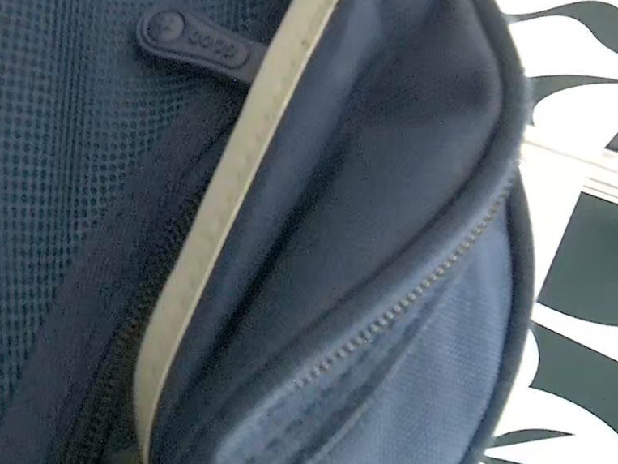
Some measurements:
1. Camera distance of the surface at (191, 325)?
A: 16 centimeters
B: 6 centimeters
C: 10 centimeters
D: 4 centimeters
C
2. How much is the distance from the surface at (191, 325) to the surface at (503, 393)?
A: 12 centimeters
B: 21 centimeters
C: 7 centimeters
C
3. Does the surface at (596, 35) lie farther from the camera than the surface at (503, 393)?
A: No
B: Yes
B
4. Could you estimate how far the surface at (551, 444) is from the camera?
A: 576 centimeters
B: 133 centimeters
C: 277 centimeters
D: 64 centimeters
D
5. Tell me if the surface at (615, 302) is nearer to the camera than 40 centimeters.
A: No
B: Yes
A
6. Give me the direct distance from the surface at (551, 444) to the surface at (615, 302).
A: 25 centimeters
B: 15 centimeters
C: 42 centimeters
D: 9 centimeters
B
